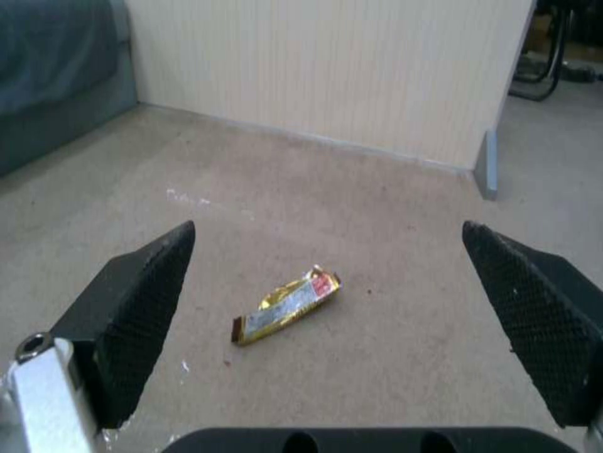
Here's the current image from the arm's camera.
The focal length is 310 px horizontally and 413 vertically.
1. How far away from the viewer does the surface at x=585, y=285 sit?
Approximately 8.0 cm.
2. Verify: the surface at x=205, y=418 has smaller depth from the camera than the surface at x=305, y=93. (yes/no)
yes
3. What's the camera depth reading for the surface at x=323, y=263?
61.1 cm from the camera.
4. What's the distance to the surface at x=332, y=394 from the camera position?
Close to 42.2 cm.
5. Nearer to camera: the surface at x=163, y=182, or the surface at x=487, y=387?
I'd say the surface at x=487, y=387.
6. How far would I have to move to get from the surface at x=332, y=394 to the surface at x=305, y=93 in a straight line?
About 78.2 cm, straight-line.
